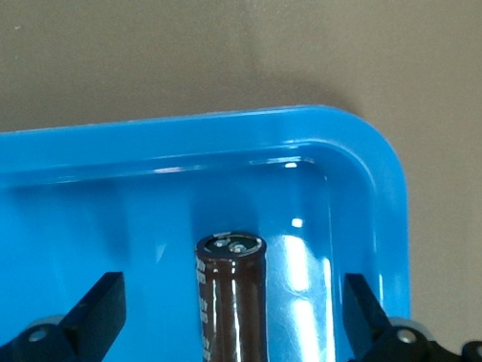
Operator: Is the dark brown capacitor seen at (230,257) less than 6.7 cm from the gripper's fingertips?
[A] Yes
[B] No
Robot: [A] Yes
